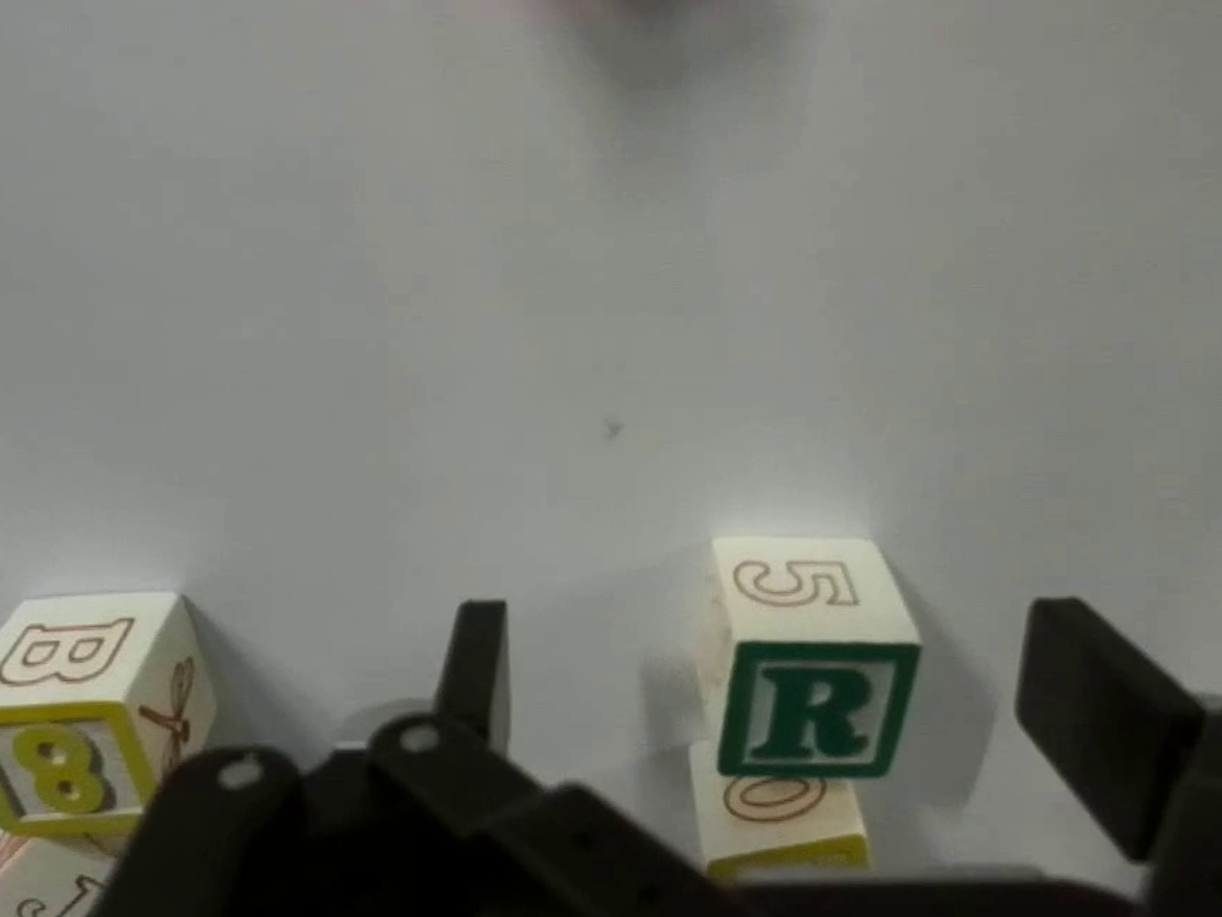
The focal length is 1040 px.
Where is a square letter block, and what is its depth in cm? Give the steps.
Position in the image: (82, 708)
Edges: (75, 597), (86, 833)
Span in the image = sqrt((86 - 75)**2 + (833 - 597)**2) = 236 px
Actual span ~ 4.1 cm
Distance = focal length * actual span / span in the image = 1040 * 4.1 / 236 = 18.1 cm
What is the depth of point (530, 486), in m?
0.179
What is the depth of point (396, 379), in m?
0.169
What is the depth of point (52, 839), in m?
0.182
